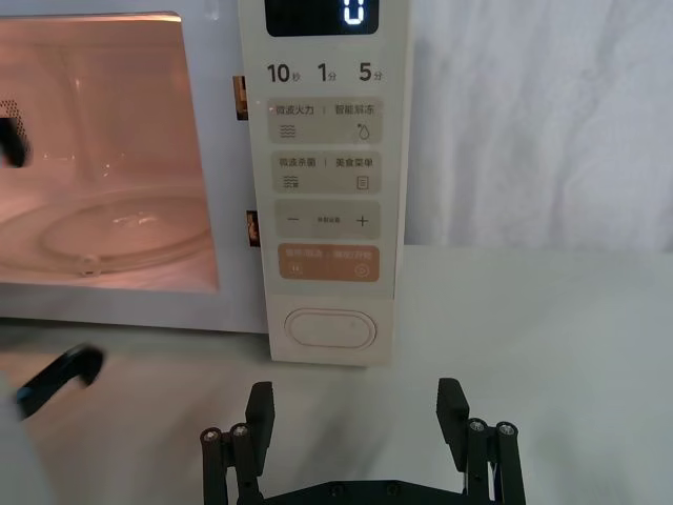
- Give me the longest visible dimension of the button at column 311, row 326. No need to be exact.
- 6 centimetres
